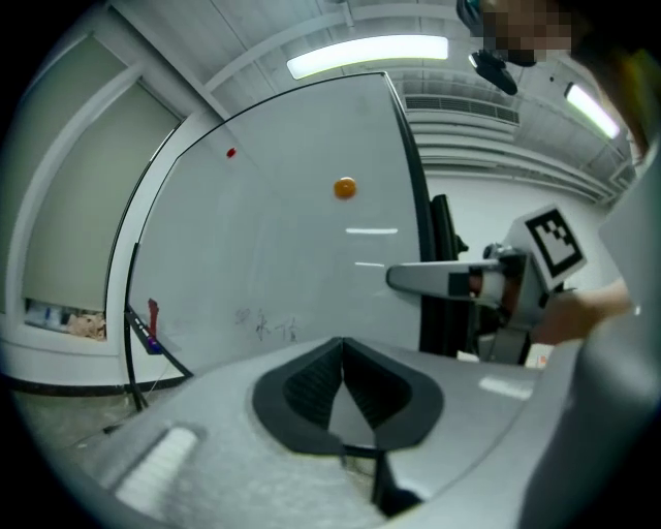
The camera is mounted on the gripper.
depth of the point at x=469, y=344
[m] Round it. 0.11m
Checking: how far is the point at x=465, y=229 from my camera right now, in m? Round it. 1.24m
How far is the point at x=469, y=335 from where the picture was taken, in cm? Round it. 11cm
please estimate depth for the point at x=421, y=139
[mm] 1096mm
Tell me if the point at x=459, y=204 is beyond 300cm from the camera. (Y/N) N
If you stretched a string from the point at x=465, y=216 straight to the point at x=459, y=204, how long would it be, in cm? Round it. 15cm
